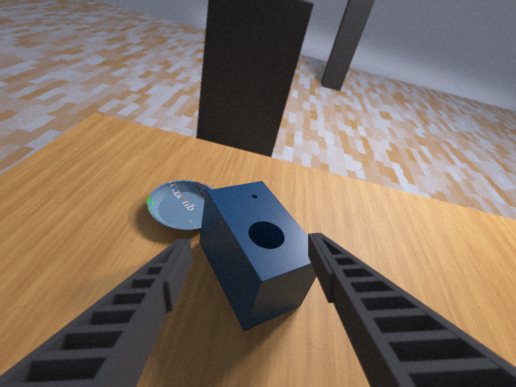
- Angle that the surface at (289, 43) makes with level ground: 90°
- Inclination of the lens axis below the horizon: 37°
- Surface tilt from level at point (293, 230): 0°
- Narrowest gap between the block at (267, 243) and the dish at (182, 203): 6 mm
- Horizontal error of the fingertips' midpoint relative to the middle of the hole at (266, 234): 39 mm
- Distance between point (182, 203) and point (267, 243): 109 mm
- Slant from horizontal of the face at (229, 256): 90°
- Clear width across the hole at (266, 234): 26 mm
